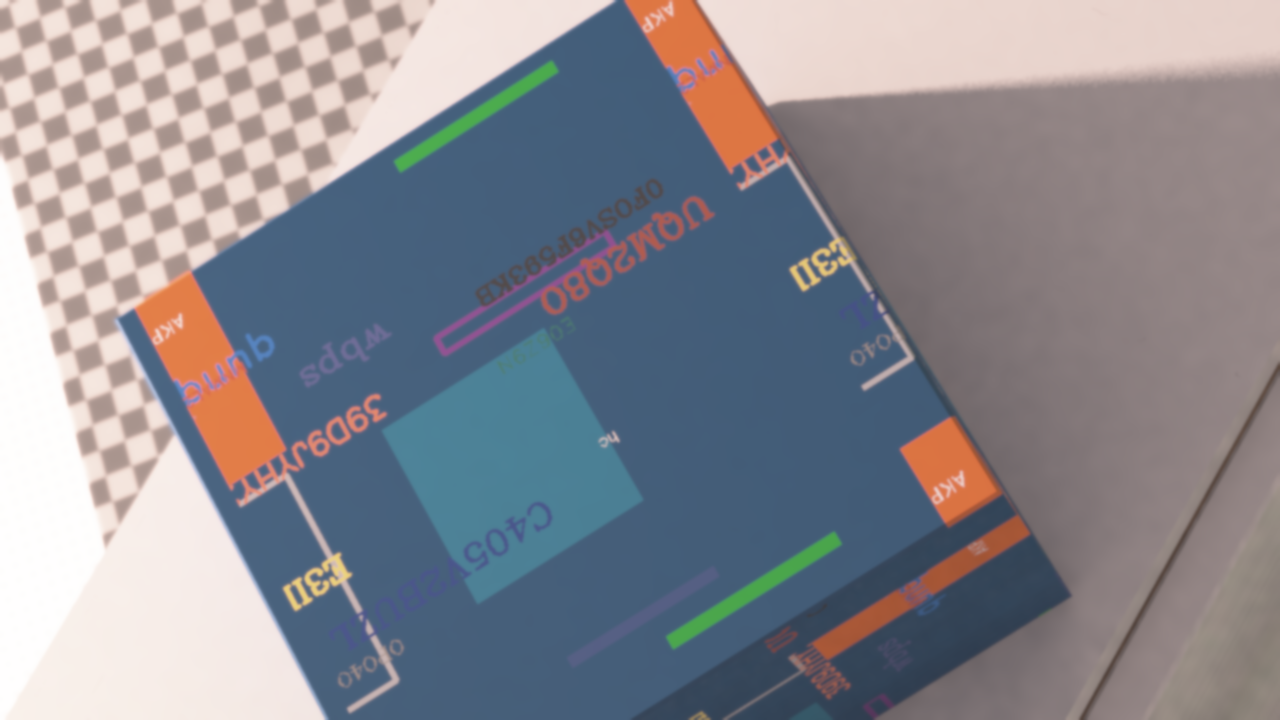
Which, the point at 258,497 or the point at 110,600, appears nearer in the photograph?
the point at 258,497

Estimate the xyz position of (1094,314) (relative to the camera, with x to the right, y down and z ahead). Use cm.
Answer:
(9.6, -1.0, 87.5)

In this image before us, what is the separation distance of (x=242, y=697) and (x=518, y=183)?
142mm

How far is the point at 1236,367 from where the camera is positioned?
0.863m

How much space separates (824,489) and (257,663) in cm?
16.5

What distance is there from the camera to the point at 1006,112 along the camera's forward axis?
2.934 ft

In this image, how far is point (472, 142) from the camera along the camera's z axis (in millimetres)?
838

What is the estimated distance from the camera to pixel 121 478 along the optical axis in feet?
4.904

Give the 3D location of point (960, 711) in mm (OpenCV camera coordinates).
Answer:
(66, 73, 856)

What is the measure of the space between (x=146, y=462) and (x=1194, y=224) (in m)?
0.689

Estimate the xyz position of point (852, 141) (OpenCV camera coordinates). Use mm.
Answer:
(46, -47, 902)

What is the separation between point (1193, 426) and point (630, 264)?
128 millimetres

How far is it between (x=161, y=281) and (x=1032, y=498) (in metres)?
0.700

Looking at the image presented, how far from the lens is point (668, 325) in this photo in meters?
0.814

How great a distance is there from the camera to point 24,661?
2213mm

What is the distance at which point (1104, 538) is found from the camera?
2.818ft

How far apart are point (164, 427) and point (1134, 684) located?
0.695m

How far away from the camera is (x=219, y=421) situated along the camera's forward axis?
0.834m

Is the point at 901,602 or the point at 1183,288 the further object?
the point at 1183,288

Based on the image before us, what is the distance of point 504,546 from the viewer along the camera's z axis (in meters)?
0.809
